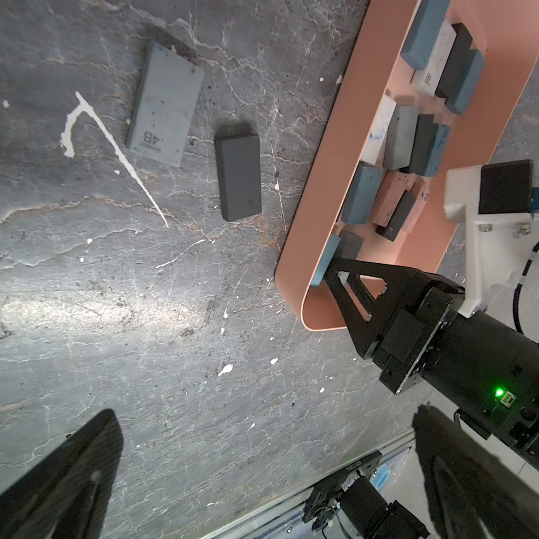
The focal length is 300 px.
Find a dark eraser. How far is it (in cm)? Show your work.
Pixel: (239, 176)
Edge pixels: (218, 179), (260, 176)
Apparent span = √((260 - 218)² + (179 - 176)²) = 42 px
True span ≈ 2.6 cm
Depth = focal length · true span / apparent span = 300 · 2.6 / 42 = 18.6 cm
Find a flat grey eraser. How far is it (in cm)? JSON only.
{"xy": [165, 100], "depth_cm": 13.6}
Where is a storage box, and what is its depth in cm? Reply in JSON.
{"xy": [337, 154], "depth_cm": 19.2}
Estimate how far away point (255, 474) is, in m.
0.334
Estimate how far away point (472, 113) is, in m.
0.283
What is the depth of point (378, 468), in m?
0.595
